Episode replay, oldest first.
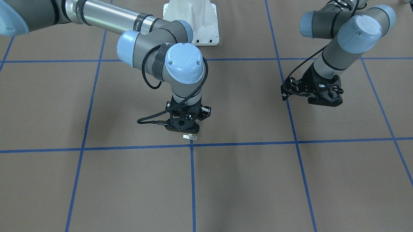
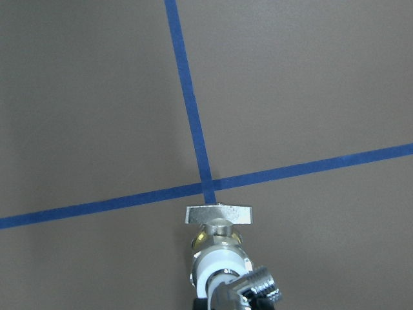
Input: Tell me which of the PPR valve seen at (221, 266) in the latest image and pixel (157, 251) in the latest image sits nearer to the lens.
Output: The PPR valve seen at (221, 266) in the latest image
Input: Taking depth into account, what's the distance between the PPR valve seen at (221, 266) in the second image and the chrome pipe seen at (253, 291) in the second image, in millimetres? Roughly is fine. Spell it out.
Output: Forty millimetres
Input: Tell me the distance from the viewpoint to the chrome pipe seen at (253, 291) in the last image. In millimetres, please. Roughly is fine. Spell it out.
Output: One hundred fifty millimetres
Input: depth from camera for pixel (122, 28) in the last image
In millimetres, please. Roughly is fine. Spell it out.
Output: Two hundred sixty-nine millimetres
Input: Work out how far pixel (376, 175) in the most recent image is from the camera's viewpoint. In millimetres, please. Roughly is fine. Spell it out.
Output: Two hundred seventy millimetres
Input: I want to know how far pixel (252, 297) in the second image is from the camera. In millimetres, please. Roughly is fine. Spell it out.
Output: One hundred fifty millimetres
